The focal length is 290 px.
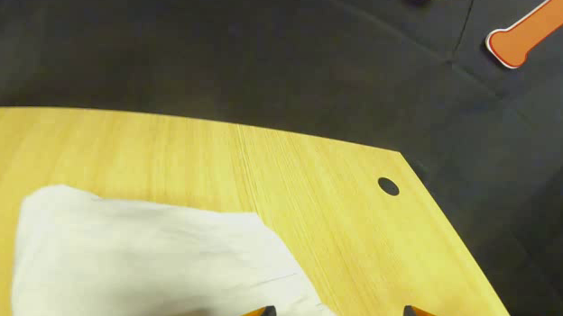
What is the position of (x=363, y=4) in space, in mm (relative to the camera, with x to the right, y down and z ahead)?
(94, -238, 326)

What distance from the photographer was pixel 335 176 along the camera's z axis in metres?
0.464

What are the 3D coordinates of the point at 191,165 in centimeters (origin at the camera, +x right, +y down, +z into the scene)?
(-12.3, 0.8, 38.0)

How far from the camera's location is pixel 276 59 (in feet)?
1.278

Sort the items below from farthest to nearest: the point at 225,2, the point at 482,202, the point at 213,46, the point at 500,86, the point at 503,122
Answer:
the point at 482,202 > the point at 503,122 > the point at 500,86 > the point at 213,46 > the point at 225,2

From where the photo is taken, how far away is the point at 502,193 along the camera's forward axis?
0.659 m

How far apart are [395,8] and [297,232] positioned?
0.372m

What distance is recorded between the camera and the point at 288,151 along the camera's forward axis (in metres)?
0.472

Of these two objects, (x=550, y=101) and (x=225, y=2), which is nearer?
(x=225, y=2)

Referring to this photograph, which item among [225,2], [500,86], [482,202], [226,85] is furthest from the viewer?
[482,202]

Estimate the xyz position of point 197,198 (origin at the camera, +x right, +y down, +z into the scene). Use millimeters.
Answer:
(-105, 53, 341)

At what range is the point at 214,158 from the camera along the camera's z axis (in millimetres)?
404

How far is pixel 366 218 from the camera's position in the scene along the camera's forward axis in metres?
0.411

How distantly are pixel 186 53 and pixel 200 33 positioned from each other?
38 mm

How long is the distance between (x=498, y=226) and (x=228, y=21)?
937 mm

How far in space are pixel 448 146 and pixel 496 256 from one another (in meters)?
0.506

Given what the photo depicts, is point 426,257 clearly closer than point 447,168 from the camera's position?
Yes

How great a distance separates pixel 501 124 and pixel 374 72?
0.458 meters

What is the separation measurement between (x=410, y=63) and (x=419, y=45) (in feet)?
0.135

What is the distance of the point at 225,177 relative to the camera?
1.259 feet

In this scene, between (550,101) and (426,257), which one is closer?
(426,257)

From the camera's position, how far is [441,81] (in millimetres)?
461

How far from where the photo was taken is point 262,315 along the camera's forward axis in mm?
126
